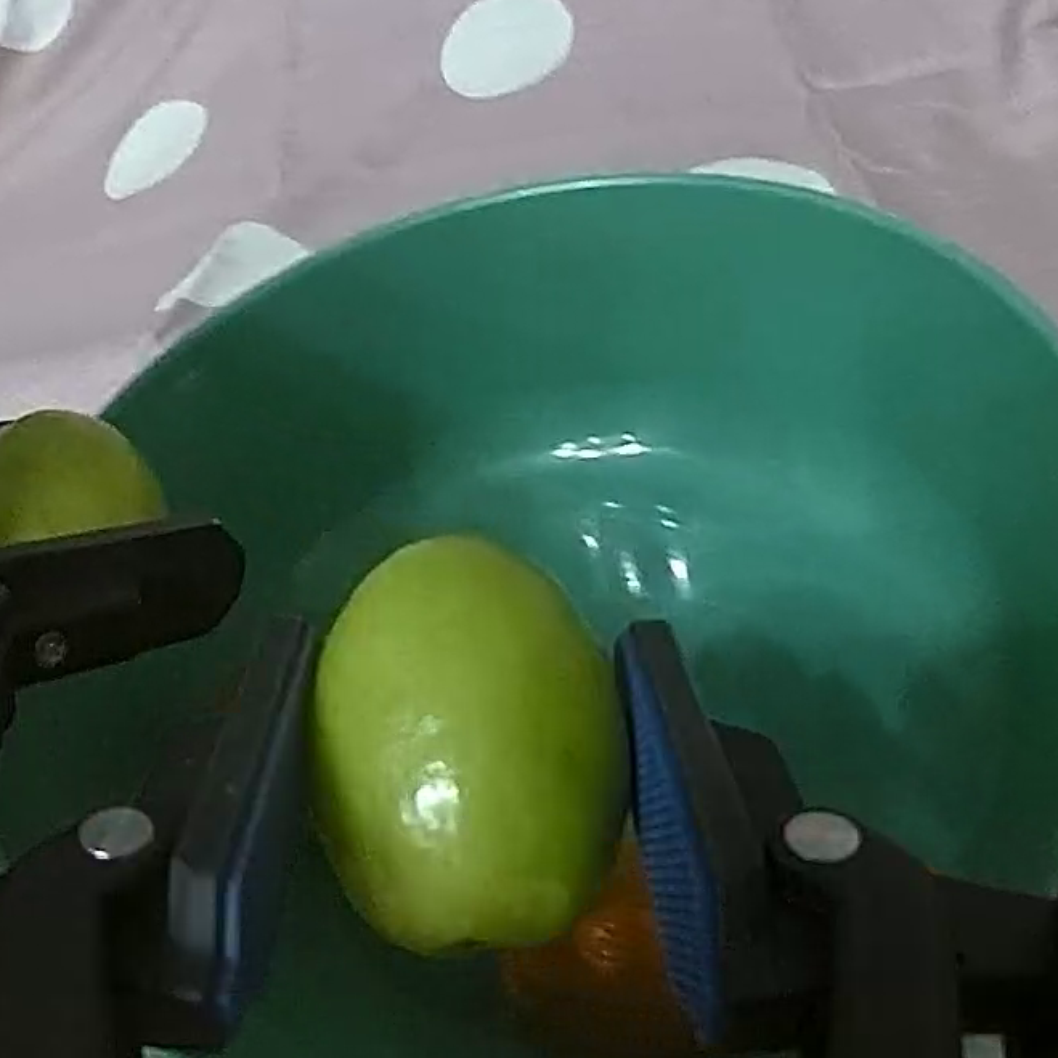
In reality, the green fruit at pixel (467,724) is 1.3 inches wide.
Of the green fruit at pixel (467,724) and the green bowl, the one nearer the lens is the green fruit.
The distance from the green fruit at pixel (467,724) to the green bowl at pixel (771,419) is 6.1 inches.
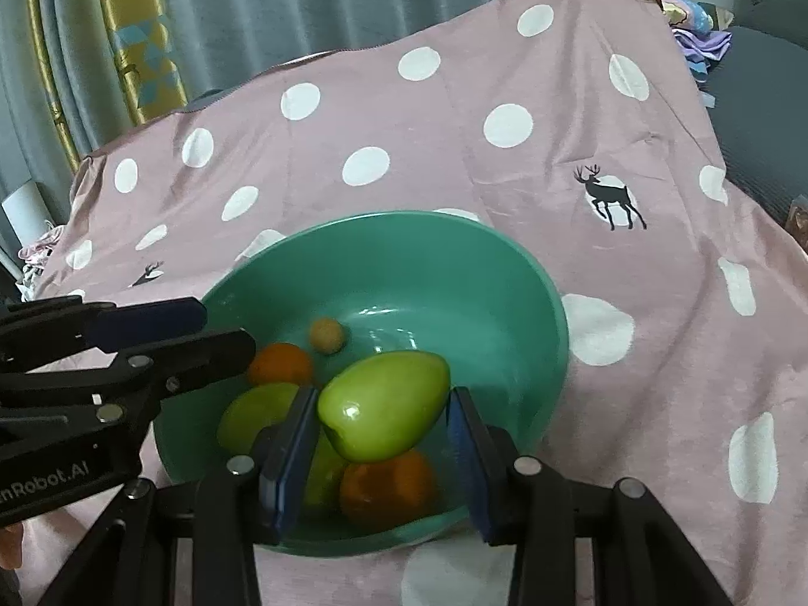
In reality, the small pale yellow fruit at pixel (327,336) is 1.0 inches wide.
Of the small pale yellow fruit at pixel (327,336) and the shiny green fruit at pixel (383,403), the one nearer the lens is the shiny green fruit.
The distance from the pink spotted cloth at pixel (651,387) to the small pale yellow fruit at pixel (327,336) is 8.5 inches.
